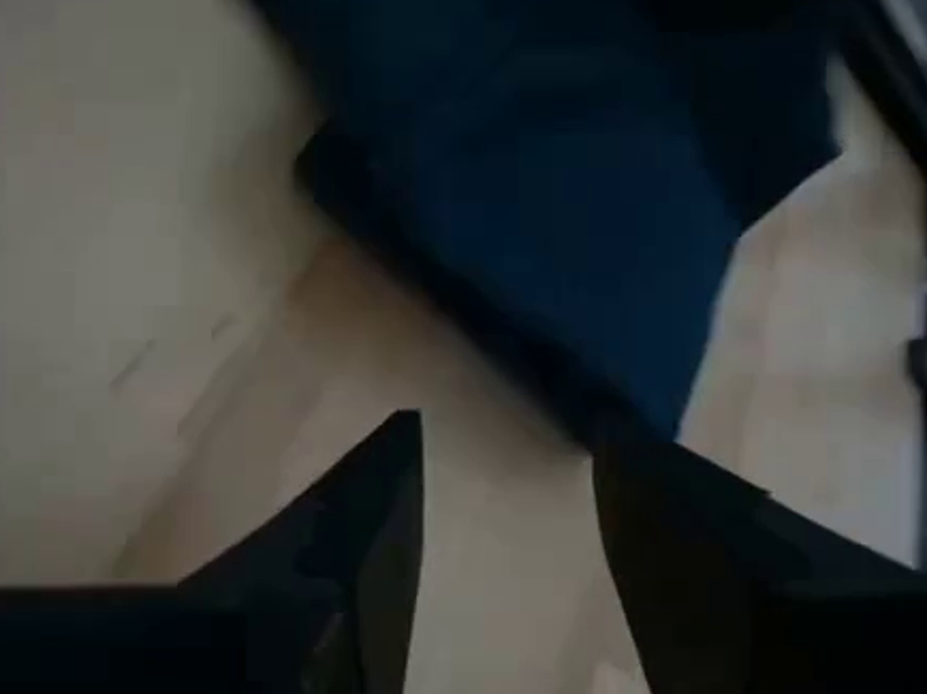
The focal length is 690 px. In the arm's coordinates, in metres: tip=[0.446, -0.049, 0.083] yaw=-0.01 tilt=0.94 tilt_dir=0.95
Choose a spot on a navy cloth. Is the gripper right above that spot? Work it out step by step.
Navy cloth: pixel (552, 154)
Spot straight below the gripper: (297, 494)
Offset right in the picture ≈ 0.056 m
Offset up in the picture ≈ 0.100 m
Picture right, in the arm's axes = (cos(yaw), sin(yaw)) = (cos(-0.01), sin(-0.01)) = (1.000, -0.010)
Picture up, in the arm's axes = (-sin(yaw), cos(yaw)) = (0.010, 1.000)
Move = offset right × picture right + offset up × picture up = 0.056 × (1.000, -0.010) + 0.100 × (0.010, 1.000) = (0.057, 0.099) m
New position = tip + move = (0.446, -0.049) + (0.057, 0.099) = (0.503, 0.050) m
Distance to move = √(0.057² + 0.099²) = 0.114 m
Lined up (within 0.02 m)? 0.114 ≥ 0.02, so no
